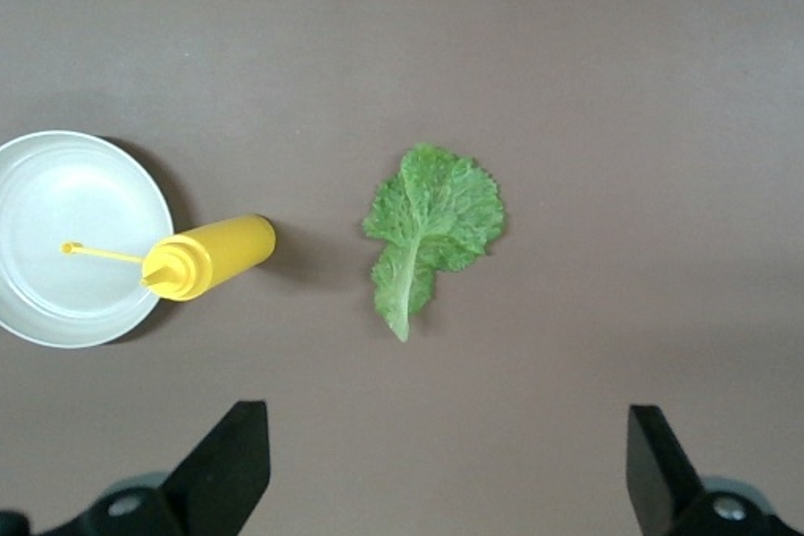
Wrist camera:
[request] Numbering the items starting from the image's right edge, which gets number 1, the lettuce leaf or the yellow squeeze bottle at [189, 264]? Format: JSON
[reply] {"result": "the lettuce leaf"}
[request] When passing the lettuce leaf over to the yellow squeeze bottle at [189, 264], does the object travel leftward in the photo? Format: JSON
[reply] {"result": "yes"}
